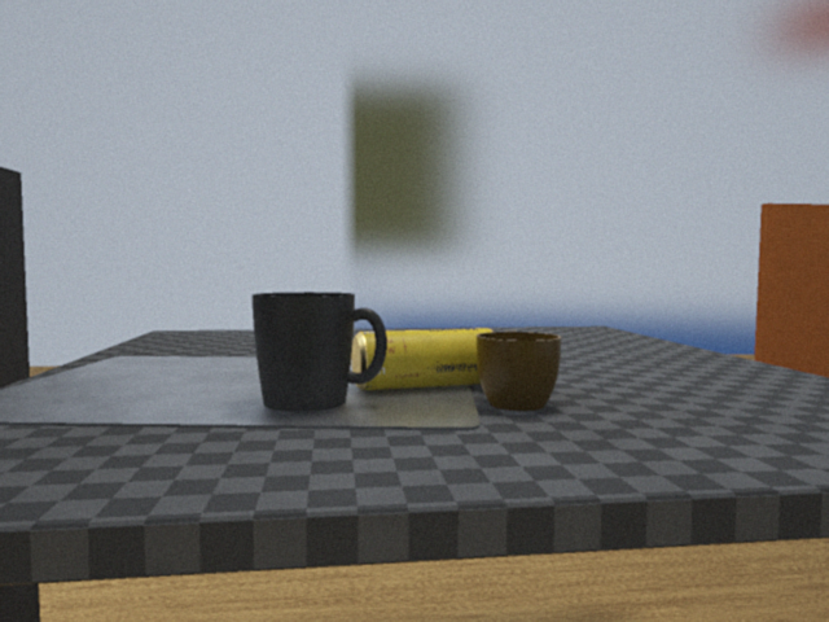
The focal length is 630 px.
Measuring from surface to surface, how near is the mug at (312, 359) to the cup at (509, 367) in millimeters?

About 74 mm.

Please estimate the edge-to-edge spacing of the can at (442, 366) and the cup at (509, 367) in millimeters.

About 24 mm.

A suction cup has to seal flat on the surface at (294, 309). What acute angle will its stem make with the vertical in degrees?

About 89°.

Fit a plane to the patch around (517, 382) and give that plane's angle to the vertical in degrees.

About 12°.

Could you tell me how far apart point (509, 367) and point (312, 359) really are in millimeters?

About 153 mm.

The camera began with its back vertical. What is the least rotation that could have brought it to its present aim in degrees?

About 4°.

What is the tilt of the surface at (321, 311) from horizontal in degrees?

About 88°.

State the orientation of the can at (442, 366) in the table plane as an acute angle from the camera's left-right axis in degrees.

About 16°.

